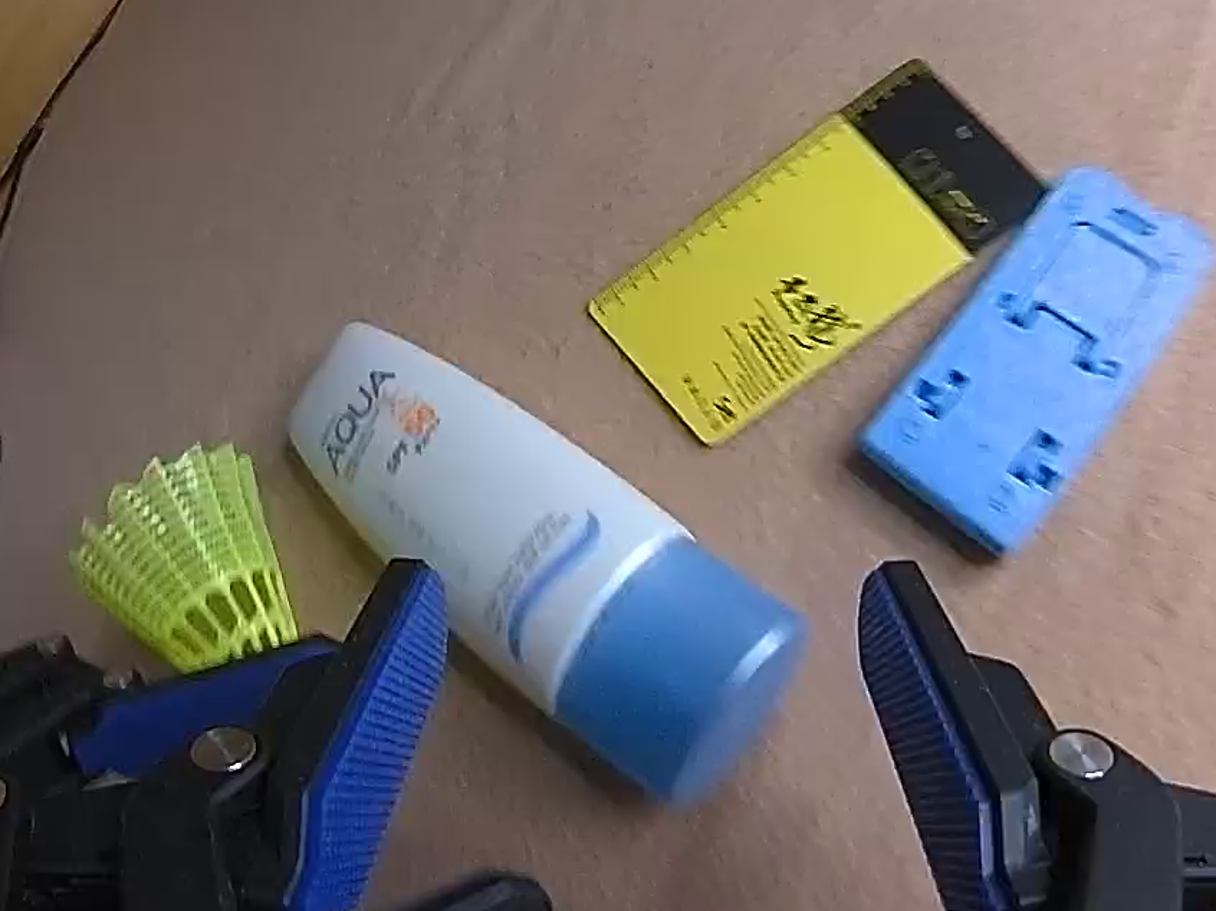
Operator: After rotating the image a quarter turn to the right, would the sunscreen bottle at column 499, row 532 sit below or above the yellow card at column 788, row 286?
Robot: Above
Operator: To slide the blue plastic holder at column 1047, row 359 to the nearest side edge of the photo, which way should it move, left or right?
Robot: Right
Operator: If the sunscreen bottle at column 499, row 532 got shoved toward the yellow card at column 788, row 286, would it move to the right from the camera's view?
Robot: Yes
